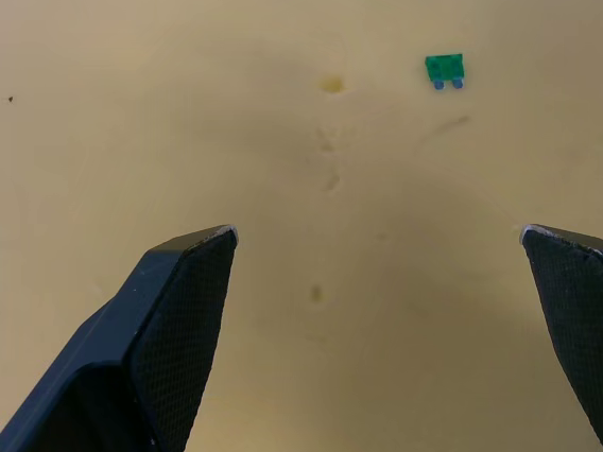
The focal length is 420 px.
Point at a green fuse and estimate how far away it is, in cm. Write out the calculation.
Pixel: (444, 68)
Edge pixels: (427, 73), (463, 71)
Span in the image = sqrt((463 - 427)^2 + (73 - 71)^2) = 36 px
Physical span ≈ 1.9 cm
Distance from the camera = focal length * physical span / span in the image = 420 * 1.9 / 36 = 22.2 cm
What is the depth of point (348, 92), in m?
0.215
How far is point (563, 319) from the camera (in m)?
0.085
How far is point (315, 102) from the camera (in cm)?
21.3
